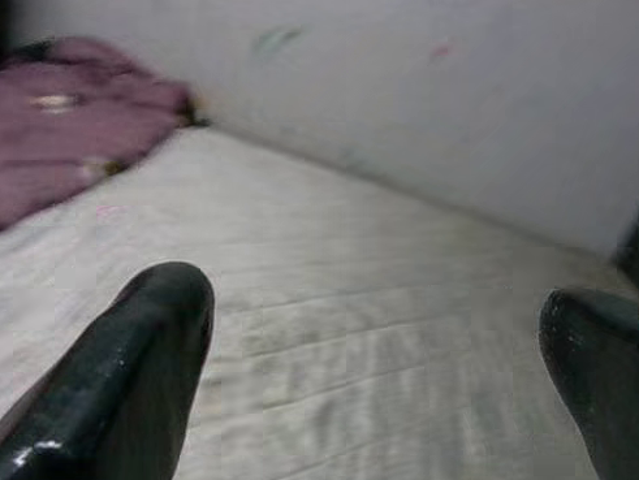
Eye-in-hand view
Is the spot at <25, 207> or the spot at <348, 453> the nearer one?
spot at <348, 453>
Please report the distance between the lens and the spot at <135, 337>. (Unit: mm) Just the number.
72
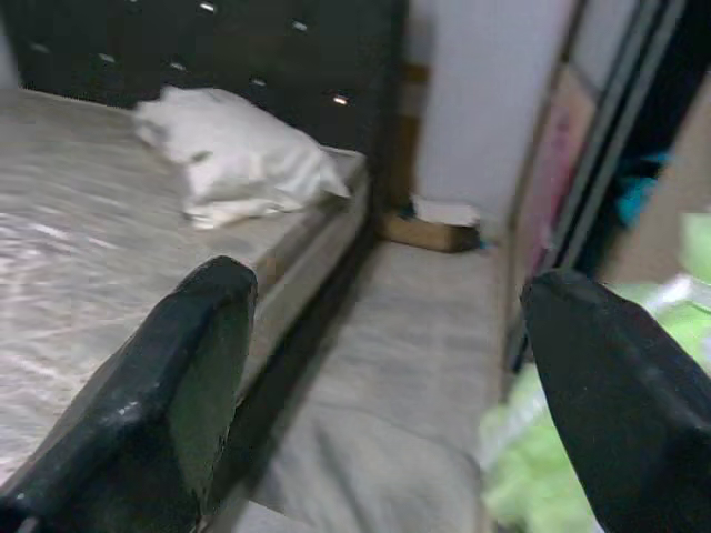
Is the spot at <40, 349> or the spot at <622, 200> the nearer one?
spot at <40, 349>
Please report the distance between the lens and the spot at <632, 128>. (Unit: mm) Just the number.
763
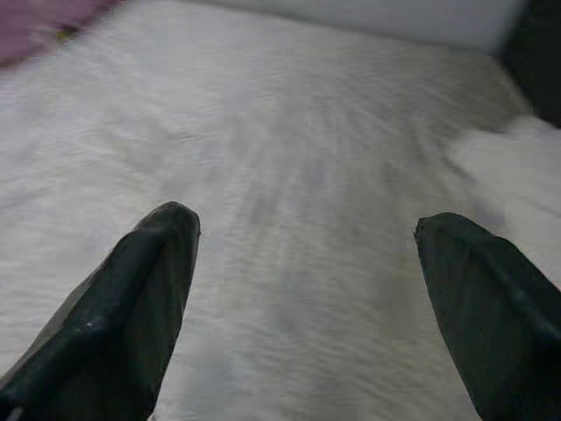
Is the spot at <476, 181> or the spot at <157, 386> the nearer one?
spot at <157, 386>
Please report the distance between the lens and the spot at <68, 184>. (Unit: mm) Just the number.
587
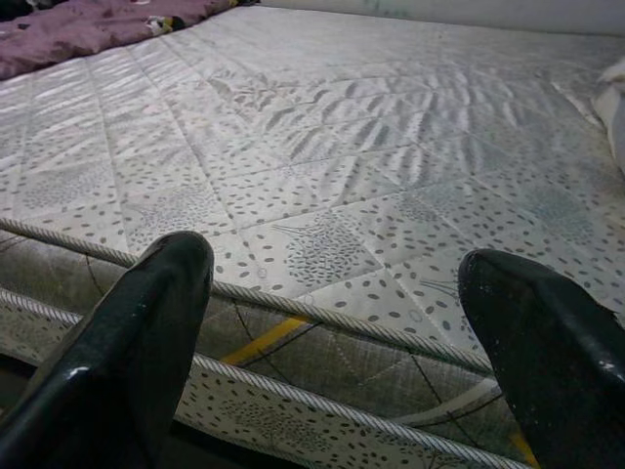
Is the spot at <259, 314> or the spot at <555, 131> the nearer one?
spot at <259, 314>
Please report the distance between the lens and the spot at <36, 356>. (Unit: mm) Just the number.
443
